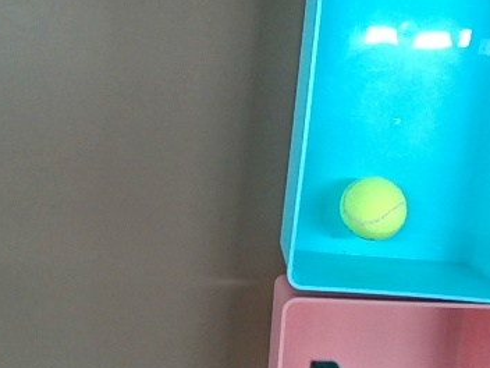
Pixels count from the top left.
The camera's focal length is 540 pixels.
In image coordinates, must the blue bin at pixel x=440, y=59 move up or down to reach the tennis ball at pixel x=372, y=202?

Down.

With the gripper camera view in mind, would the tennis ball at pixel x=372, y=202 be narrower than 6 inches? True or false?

True.

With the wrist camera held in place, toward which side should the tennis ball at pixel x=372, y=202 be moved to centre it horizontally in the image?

Left.

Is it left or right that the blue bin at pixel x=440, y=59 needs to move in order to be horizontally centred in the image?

Left.

